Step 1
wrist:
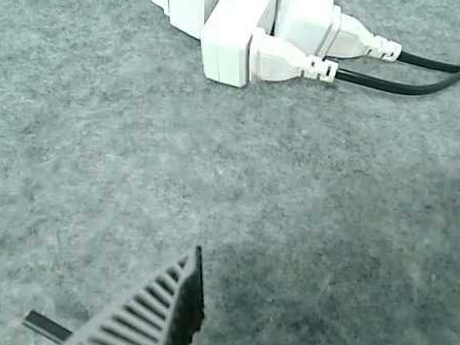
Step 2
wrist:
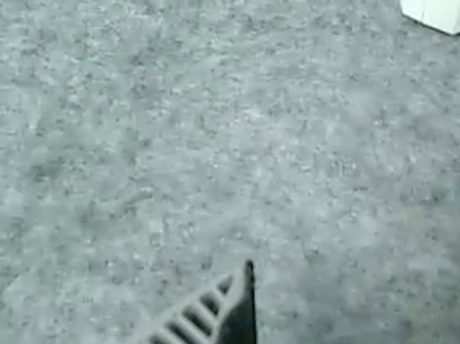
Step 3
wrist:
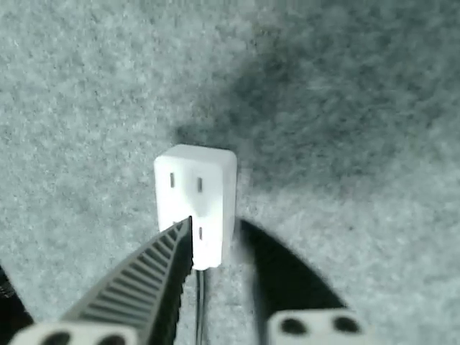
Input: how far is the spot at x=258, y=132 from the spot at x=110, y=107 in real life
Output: 68mm.
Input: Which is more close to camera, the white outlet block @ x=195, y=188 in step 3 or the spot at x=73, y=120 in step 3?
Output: The white outlet block @ x=195, y=188 in step 3.
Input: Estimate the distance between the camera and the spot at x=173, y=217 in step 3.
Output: 139mm.
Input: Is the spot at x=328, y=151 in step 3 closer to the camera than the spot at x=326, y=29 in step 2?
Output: Yep.
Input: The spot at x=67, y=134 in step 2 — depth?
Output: 162mm.
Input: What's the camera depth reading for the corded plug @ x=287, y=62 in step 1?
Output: 164mm.
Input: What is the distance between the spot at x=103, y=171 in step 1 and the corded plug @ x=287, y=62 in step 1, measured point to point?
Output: 73mm.
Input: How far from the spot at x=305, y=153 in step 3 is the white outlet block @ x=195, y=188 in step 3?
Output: 44mm.
